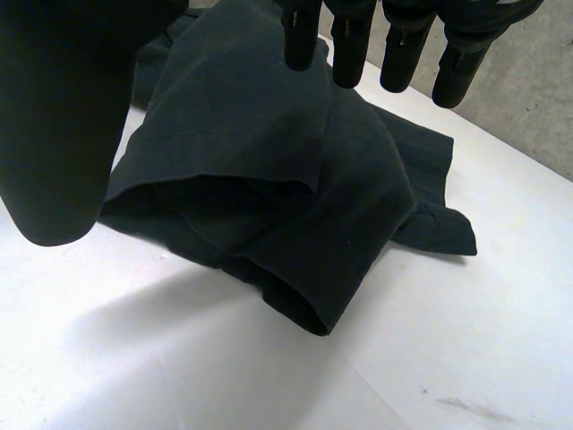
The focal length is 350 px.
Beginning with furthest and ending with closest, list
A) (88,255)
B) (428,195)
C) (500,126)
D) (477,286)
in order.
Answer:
(500,126) → (428,195) → (477,286) → (88,255)

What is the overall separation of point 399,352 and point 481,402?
0.05 m

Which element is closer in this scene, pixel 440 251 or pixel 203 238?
pixel 203 238

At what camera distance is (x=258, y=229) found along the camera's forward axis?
19.7 centimetres

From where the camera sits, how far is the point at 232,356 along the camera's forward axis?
154 millimetres

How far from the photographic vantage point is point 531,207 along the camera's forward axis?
389 millimetres

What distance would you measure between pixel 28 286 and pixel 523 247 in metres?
0.36

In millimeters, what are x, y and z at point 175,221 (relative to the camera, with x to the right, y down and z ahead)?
(-60, 5, 198)

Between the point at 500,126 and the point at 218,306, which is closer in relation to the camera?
the point at 218,306

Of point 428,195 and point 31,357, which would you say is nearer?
point 31,357

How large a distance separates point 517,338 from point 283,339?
15.7 centimetres

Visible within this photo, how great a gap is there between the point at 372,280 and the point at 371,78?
18.54 inches

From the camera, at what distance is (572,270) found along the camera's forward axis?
308mm

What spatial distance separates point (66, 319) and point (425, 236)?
22.7 centimetres

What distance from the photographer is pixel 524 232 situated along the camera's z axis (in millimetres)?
335

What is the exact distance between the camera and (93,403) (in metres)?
0.13

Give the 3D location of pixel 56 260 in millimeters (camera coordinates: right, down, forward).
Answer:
(-105, 22, 163)

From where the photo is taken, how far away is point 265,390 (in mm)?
148

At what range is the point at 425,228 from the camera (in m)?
0.26

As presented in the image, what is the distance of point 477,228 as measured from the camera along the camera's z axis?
1.018 feet

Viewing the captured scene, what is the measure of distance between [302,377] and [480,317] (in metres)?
0.14

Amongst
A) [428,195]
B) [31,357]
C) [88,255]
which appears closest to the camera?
[31,357]

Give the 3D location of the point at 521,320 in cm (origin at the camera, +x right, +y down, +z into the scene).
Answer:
(16.0, 7.2, 23.4)
